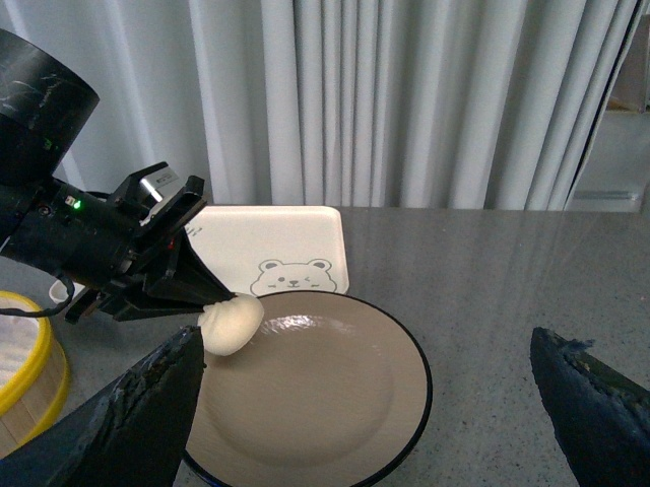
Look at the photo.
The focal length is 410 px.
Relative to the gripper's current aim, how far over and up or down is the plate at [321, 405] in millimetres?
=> left by 12, down by 227
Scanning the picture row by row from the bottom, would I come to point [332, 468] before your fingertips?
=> yes
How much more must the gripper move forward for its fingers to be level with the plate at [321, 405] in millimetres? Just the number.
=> 162
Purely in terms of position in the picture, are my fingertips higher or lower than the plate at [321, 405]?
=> higher
